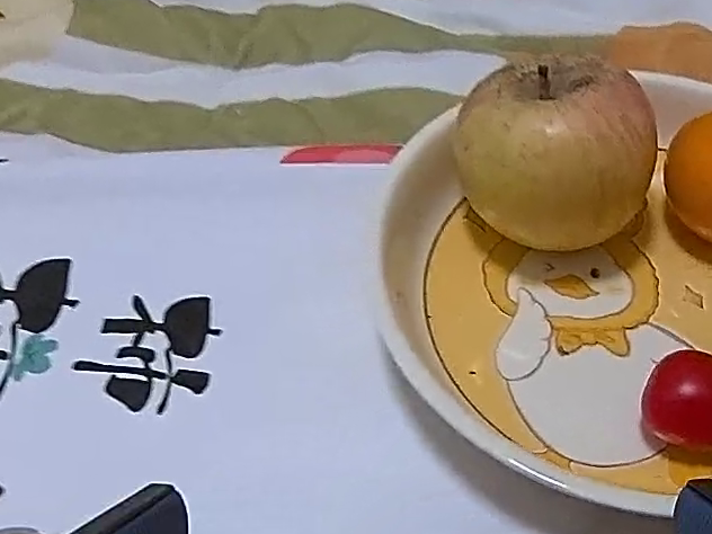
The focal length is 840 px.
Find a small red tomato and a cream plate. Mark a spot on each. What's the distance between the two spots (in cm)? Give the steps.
Small red tomato: pixel (695, 398), depth: about 23.7 cm
Cream plate: pixel (588, 321), depth: about 28.8 cm
Gap in the image plane: about 3.2 cm
Depth gap = 28.8 - 23.7 = 5.1 cm
Total distance = sqrt(gap in the image plane^2 + depth gap^2) = sqrt(3.2^2 + 5.1^2) = 6.0 cm
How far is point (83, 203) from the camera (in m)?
0.34
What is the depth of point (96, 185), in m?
0.35
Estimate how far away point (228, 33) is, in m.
0.75
